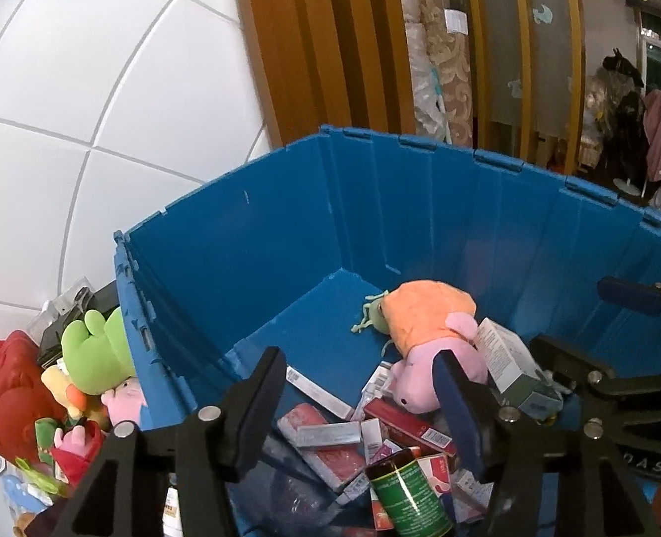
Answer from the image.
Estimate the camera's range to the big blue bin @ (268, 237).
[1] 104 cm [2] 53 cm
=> [2] 53 cm
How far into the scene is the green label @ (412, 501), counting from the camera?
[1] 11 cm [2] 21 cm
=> [2] 21 cm
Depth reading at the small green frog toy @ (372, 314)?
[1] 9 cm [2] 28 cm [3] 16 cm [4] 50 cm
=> [4] 50 cm
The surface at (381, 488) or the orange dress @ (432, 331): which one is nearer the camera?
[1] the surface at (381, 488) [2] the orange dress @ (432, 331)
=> [1] the surface at (381, 488)
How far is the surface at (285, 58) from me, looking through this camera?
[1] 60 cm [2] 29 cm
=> [1] 60 cm
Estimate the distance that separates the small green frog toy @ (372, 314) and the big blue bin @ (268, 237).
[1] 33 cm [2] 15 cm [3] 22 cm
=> [3] 22 cm
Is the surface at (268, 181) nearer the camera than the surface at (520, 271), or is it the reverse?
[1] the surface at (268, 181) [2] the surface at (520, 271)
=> [2] the surface at (520, 271)
